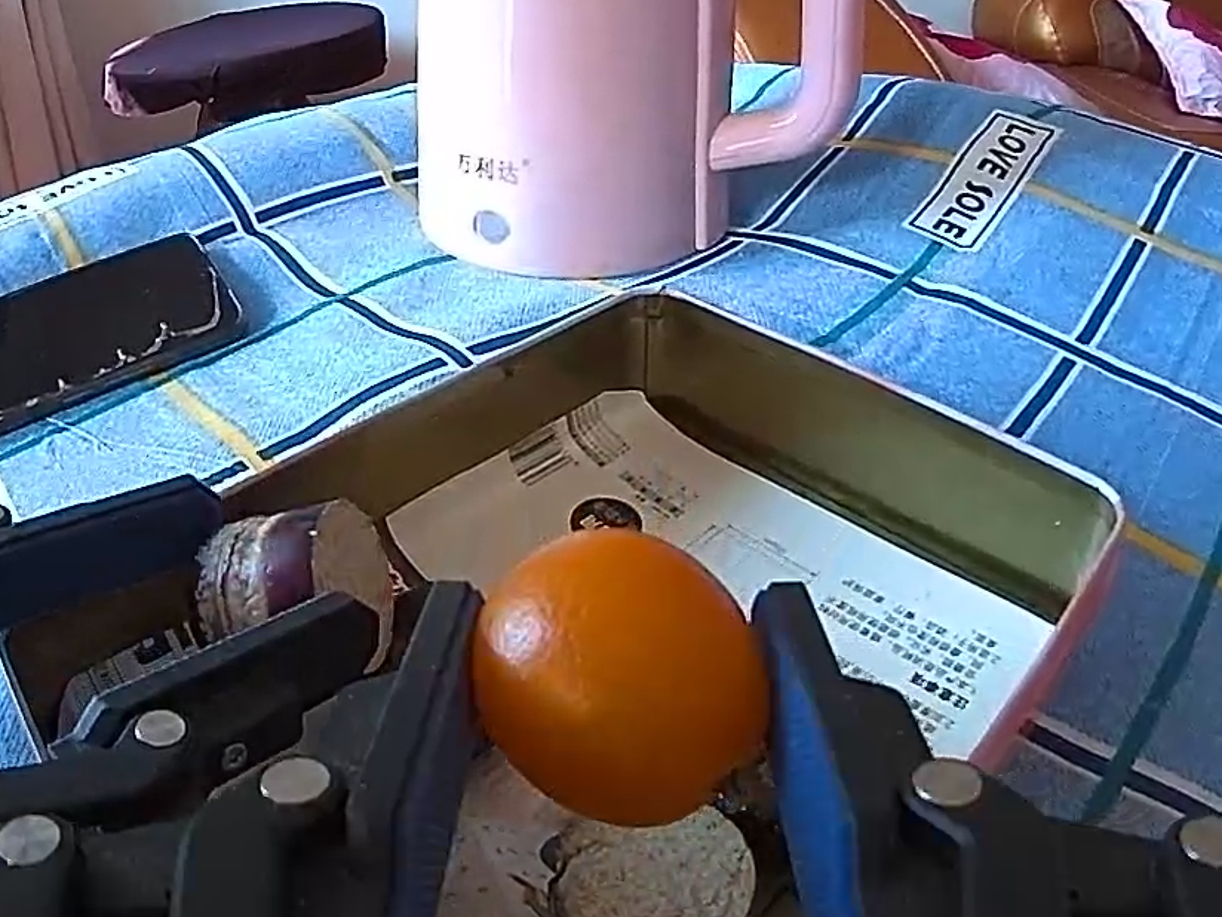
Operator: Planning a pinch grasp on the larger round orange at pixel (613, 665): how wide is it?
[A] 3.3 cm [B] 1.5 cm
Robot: [A]
